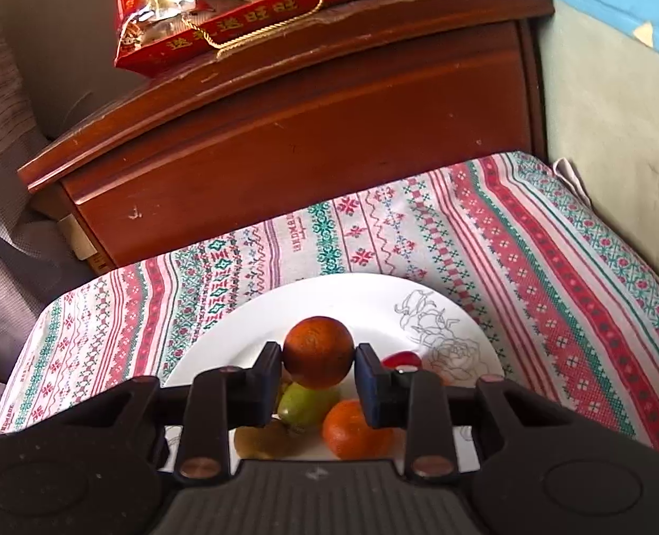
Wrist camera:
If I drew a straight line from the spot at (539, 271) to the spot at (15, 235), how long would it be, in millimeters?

Estimated: 607 millimetres.

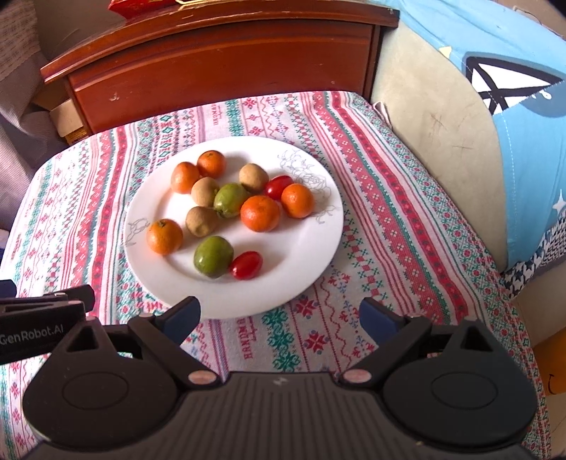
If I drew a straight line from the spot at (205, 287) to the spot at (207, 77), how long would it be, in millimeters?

Estimated: 275 millimetres.

